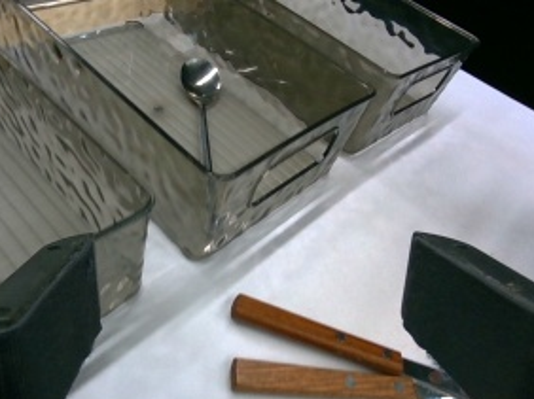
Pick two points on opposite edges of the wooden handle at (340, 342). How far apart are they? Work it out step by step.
Actual span ~ 9.8 cm
Edge pixels: (232, 304), (402, 365)
Span in the image = sqrt((402 - 232)**2 + (365 - 304)**2) = 181 px
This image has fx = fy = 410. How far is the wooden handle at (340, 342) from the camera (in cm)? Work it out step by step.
Depth = focal length * actual span / span in the image = 410 * 9.8 / 181 = 22.2 cm
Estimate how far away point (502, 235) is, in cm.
32.7
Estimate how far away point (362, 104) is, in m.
0.265
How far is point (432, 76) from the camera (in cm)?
34.5
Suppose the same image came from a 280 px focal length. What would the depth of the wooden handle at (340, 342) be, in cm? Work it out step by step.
Depth = focal length * actual span / span in the image = 280 * 9.8 / 181 = 15.2 cm
